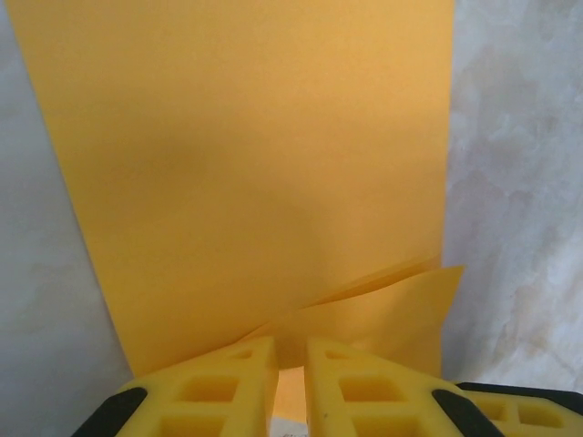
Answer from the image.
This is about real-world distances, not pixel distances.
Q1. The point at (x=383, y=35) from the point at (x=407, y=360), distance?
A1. roughly 105 mm

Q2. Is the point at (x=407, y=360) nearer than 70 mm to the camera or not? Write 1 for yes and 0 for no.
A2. 0

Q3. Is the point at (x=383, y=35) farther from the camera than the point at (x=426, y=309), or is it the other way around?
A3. the point at (x=426, y=309)

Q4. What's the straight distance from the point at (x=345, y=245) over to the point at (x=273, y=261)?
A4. roughly 22 mm

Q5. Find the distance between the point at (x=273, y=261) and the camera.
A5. roughly 86 mm

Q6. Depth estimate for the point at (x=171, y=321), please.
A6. roughly 76 mm

